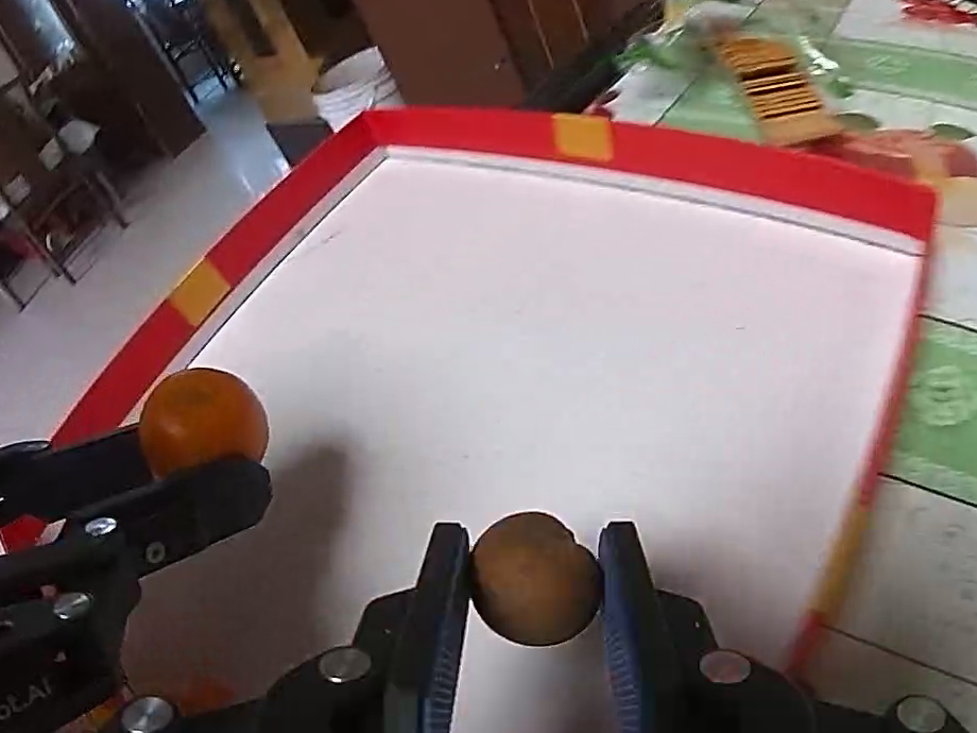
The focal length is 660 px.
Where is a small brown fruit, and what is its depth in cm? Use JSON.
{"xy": [536, 577], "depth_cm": 11.2}
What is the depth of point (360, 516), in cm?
18.5
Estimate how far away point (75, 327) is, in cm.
215.3
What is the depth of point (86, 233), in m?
2.775
